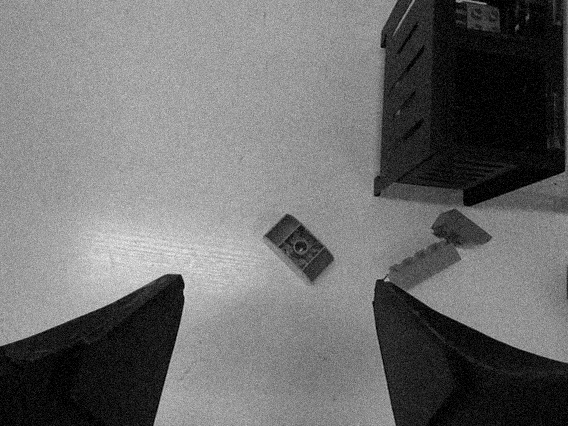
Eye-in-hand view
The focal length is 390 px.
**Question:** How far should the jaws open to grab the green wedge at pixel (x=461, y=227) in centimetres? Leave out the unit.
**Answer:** 2.8

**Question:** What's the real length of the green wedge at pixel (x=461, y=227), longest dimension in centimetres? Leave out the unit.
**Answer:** 4.8

